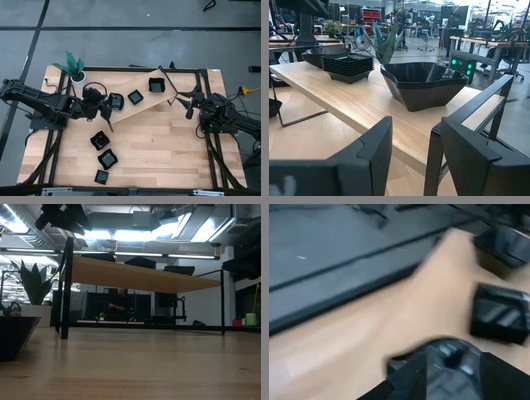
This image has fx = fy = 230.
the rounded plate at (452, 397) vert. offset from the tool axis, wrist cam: down 5.9 cm
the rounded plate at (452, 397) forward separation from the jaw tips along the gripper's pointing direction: 4.8 cm
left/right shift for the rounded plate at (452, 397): right 1.1 cm
